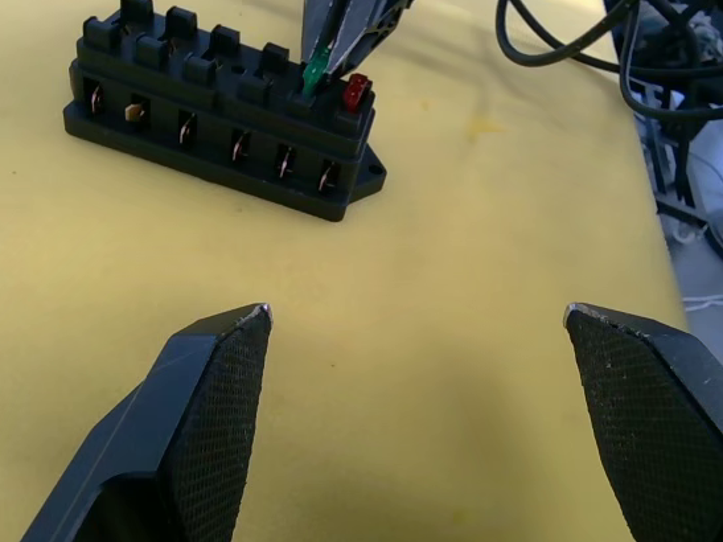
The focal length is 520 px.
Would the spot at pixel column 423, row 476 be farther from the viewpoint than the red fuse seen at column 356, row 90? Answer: No
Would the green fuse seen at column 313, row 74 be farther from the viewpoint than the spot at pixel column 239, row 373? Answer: Yes
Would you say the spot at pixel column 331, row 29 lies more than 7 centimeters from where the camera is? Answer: Yes
